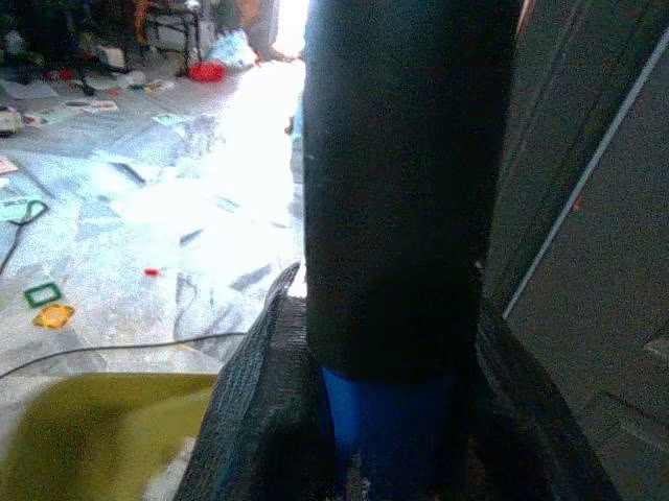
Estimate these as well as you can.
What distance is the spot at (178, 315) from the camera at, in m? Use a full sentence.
In camera coordinates, the spot at (178, 315) has a depth of 1.152 m.
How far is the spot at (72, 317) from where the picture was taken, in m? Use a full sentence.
The distance between the lens and the spot at (72, 317) is 1.091 m.
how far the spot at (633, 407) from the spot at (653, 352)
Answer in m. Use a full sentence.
Measured in 3D, the distance from the spot at (633, 407) to the spot at (653, 352) is 0.075 m.
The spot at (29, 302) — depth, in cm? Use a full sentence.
From the viewpoint of this photo, the spot at (29, 302) is 110.9 cm away.
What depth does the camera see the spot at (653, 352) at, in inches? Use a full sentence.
The spot at (653, 352) lies at roughly 16.0 in from the camera.
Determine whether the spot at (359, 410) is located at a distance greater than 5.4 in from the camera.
no
